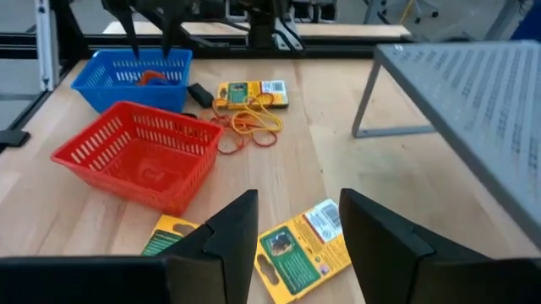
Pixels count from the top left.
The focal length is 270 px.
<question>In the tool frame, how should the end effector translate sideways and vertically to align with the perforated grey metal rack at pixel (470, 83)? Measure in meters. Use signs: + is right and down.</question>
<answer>[0.187, -0.026]</answer>
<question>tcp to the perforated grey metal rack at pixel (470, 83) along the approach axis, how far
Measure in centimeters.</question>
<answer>18.3</answer>
